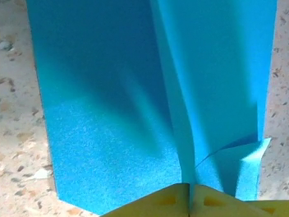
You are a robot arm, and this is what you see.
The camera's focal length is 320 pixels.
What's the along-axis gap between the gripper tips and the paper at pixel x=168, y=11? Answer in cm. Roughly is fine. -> approx. 4cm
